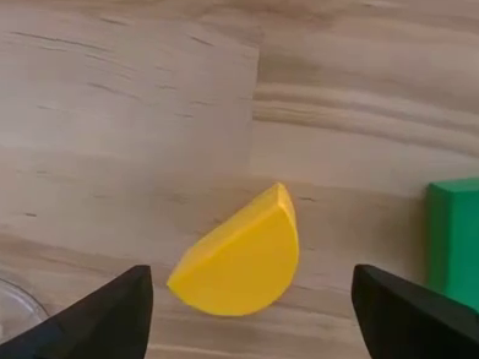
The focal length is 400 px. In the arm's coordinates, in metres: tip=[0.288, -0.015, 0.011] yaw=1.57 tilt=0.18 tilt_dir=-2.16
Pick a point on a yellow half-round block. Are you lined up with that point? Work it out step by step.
Yellow half-round block: at (238, 260)
Going straight down, the gripper lands at: (260, 281)
Gap right in the picture ~ -0.005 m
Gap up in the picture ~ 0.006 m
Picture right, in the arm's axes = (cos(yaw), sin(yaw)) = (cos(1.57), sin(1.57)) = (0.001, 1.000)
Picture up, in the arm's axes = (-sin(yaw), cos(yaw)) = (-1.000, 0.001)
Move = gap right * picture right + gap up * picture up = -0.005 * (0.001, 1.000) + 0.006 * (-1.000, 0.001) = (-0.006, -0.005) m
Target = tip + move = (0.288, -0.015) + (-0.006, -0.005) = (0.282, -0.020) m
Distance to move = sqrt((-0.006)**2 + (-0.005)**2) = 0.008 m
Lined up (within 0.02 m)? 0.008 < 0.02, so yes
